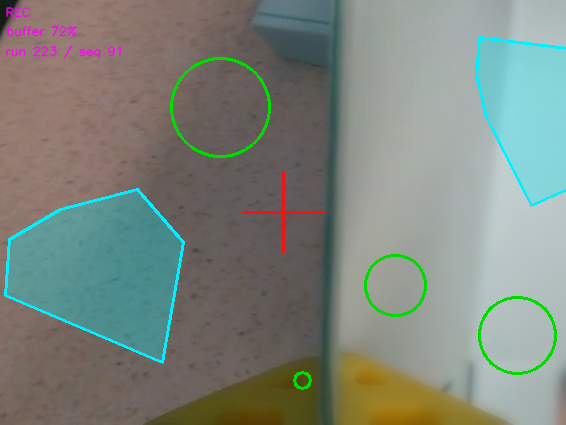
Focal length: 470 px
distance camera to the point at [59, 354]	311 millimetres
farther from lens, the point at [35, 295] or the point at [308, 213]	the point at [35, 295]
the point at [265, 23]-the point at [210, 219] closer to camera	the point at [265, 23]
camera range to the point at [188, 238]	288 millimetres
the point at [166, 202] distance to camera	300 millimetres
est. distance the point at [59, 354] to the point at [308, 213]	189 millimetres
